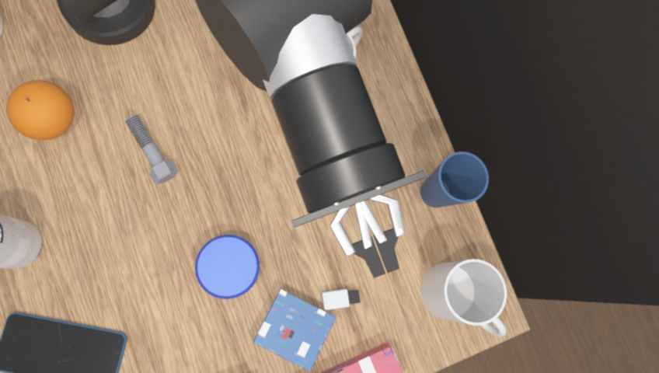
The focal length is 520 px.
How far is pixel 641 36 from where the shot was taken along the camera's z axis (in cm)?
56.2

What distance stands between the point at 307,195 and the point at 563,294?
26.38 inches

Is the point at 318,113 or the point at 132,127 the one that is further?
the point at 132,127

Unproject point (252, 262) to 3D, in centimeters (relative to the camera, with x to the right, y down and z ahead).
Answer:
(-10.3, 10.1, 69.0)

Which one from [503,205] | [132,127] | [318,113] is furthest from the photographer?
[503,205]

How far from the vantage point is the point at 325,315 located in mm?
695

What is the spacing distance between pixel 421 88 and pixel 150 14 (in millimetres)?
418

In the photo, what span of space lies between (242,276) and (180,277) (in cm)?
9.1

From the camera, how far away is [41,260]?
0.690 metres

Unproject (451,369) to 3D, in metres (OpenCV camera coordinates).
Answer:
(0.362, 0.542, 1.534)

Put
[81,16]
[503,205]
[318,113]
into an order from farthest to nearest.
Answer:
[503,205] → [81,16] → [318,113]

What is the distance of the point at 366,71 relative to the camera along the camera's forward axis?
798 mm

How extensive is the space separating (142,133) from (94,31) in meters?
0.158

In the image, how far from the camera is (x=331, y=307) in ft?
2.321

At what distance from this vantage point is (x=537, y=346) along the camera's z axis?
1.579m

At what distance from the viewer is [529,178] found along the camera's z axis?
862 millimetres

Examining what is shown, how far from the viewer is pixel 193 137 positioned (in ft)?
2.448

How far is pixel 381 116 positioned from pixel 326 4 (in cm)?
41.0

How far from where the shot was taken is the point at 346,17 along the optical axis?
0.407 metres

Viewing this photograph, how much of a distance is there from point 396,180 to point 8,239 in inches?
18.55

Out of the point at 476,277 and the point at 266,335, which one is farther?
the point at 476,277

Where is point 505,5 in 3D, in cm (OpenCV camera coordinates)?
(26.0, -26.7, 76.6)

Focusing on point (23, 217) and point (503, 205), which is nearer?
point (23, 217)
